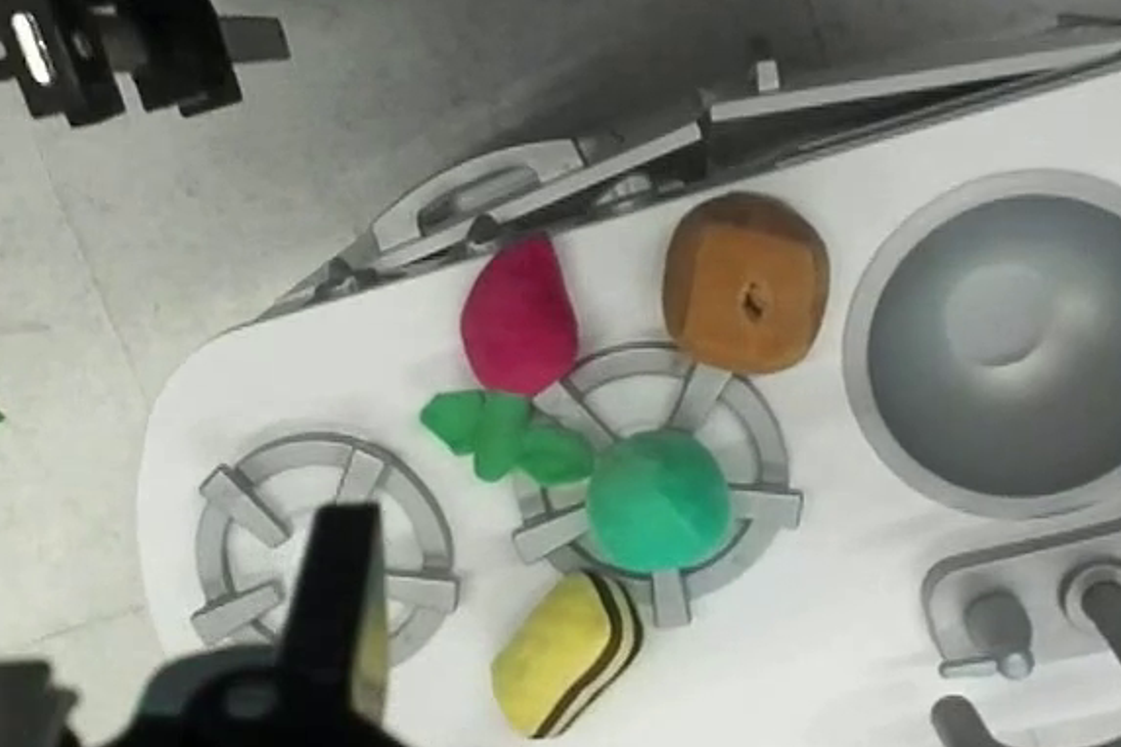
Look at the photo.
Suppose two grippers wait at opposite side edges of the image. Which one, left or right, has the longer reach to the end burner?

right

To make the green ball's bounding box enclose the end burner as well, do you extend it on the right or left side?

left

